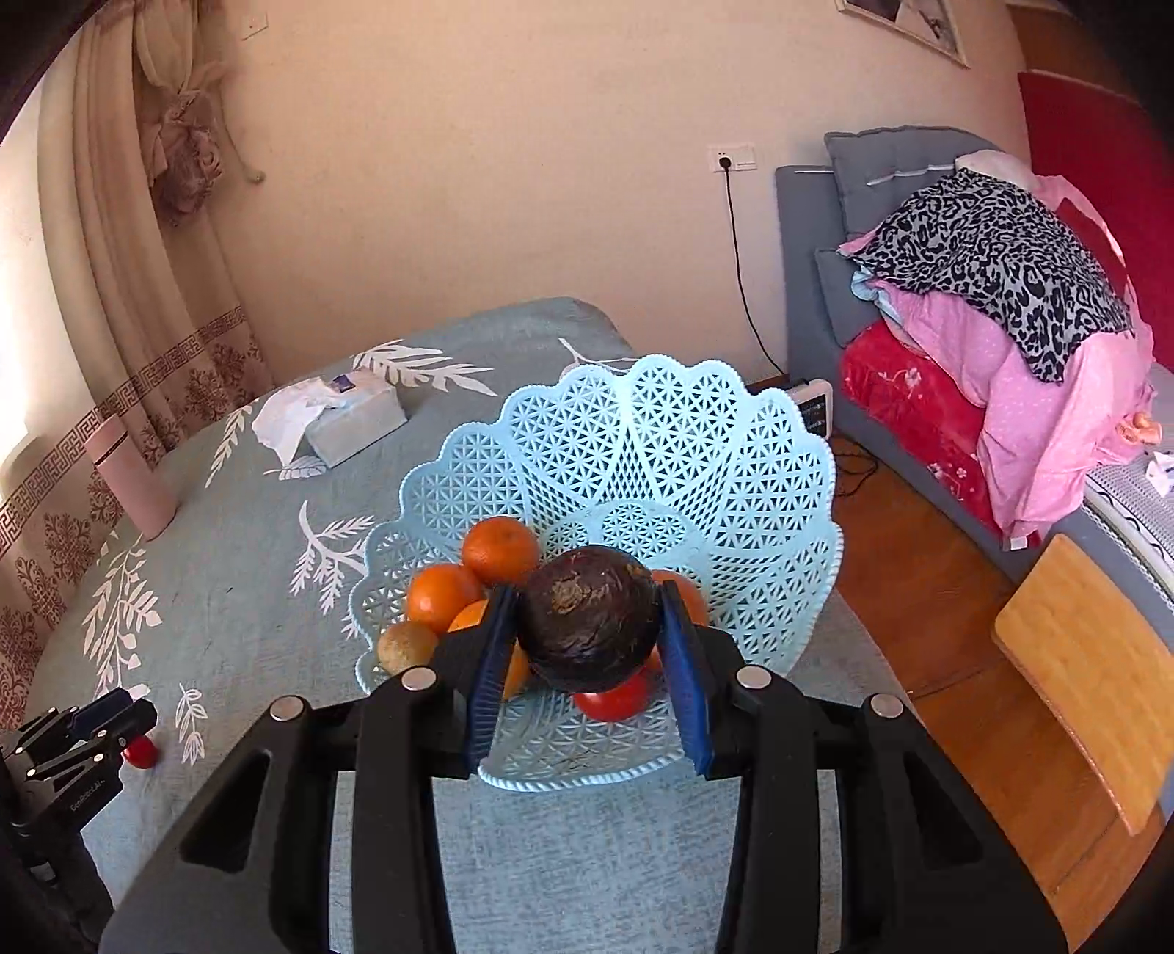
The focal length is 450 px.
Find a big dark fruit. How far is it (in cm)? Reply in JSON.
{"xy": [588, 627], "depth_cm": 10.6}
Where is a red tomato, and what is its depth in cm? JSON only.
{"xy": [625, 700], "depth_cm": 14.2}
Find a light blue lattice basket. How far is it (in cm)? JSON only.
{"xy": [662, 461], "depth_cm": 24.4}
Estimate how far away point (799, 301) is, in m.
1.339
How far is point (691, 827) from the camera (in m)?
0.117
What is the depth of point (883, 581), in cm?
91.8
